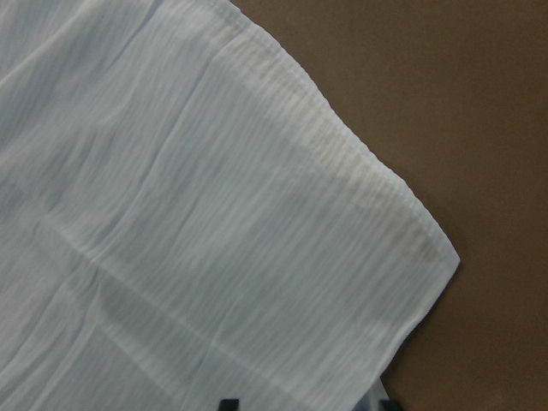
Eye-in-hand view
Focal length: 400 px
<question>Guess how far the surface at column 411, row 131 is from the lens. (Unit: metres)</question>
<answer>0.187</answer>
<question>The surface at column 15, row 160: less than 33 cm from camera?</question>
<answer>yes</answer>
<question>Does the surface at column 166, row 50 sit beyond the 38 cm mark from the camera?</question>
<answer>no</answer>
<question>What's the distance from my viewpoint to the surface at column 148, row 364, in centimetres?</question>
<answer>19.9</answer>
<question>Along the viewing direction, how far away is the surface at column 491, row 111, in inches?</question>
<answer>7.1</answer>
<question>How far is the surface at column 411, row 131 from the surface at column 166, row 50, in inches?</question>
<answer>5.5</answer>
